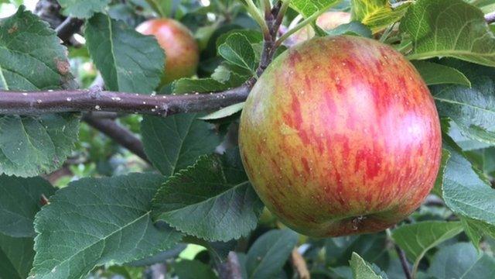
| greater camera distance (the spot at (149, 123), the apple @ (341, 136)) | the spot at (149, 123) |
| sensor-to-leaf stem @ (298, 27) distance | 35.3 centimetres |
| camera range to the green leaf @ (209, 199) | 38.7 centimetres |
